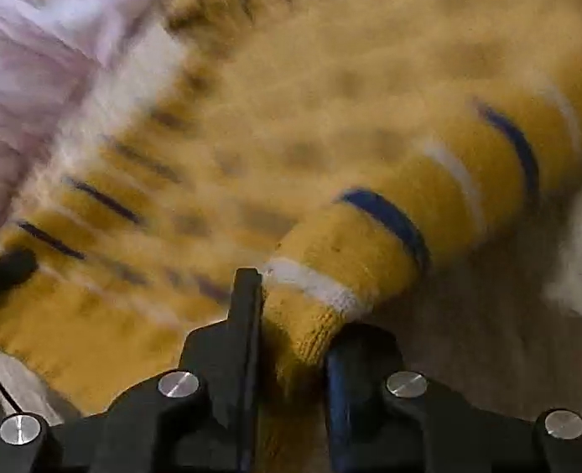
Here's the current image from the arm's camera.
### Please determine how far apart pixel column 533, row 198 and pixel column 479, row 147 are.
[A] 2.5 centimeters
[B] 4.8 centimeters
[A] 2.5 centimeters

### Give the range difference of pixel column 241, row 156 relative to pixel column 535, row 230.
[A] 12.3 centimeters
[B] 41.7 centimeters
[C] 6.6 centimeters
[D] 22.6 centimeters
[A] 12.3 centimeters

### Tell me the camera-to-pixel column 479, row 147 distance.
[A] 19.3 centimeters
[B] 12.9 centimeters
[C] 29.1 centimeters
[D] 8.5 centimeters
[B] 12.9 centimeters

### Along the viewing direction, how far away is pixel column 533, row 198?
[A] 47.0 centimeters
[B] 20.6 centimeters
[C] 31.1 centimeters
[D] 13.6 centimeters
[D] 13.6 centimeters

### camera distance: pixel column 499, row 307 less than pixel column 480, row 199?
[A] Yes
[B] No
[B] No

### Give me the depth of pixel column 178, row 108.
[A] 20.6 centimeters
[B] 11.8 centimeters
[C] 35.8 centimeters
[C] 35.8 centimeters

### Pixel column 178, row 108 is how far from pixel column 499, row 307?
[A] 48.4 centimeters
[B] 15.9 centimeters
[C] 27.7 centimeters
[C] 27.7 centimeters

